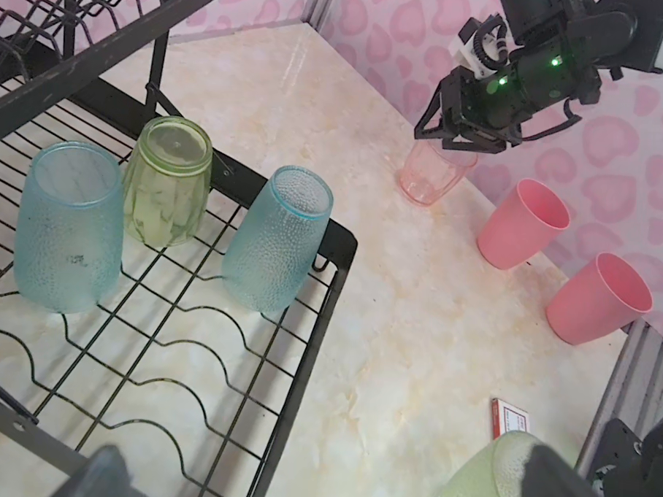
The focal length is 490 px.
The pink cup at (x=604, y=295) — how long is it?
0.121 m, roughly.

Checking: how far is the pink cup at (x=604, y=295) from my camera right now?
It's about 0.578 m away.

